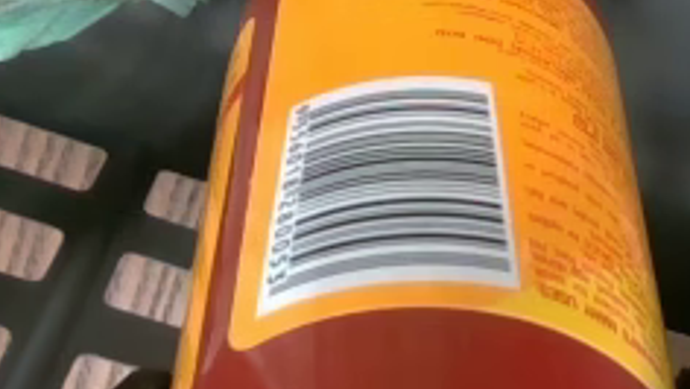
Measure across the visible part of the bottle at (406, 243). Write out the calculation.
Actual size ≈ 4.4 cm
Opposite edges: (200, 245), (645, 241)
Size in the image = √((645 − 200)² + (245 − 241)²) = 445 px
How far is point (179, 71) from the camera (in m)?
0.188
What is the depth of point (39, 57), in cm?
18.1
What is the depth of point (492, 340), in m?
0.074
